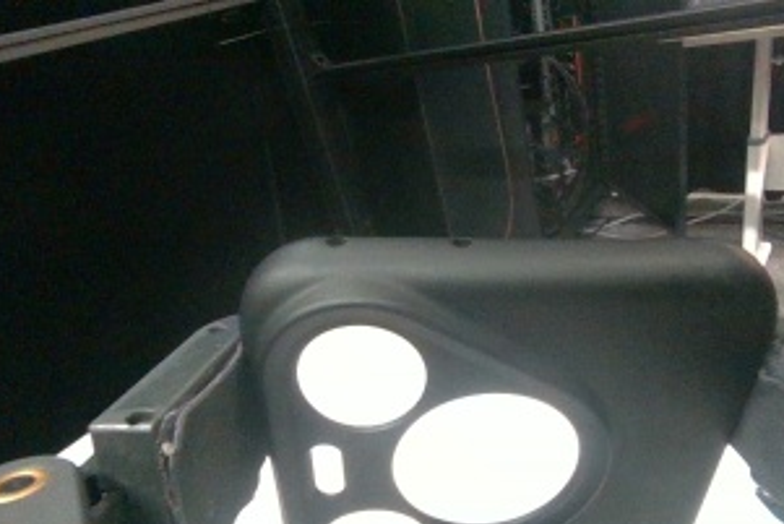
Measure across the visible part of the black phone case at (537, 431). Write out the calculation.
Physical size ≈ 7.0 cm
Edge pixels: (269, 431), (733, 431)
Size in the image = 733 - 269 = 464 px
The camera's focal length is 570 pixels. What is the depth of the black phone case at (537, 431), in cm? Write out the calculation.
Depth = focal length × physical size / size in the image = 570 × 7.0 / 464 = 8.6 cm
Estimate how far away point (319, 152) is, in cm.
152.5
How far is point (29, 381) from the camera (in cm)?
104.8
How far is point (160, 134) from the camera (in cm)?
121.4
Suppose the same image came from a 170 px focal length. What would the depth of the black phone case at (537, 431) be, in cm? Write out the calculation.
Depth = focal length × physical size / size in the image = 170 × 7.0 / 464 = 2.6 cm
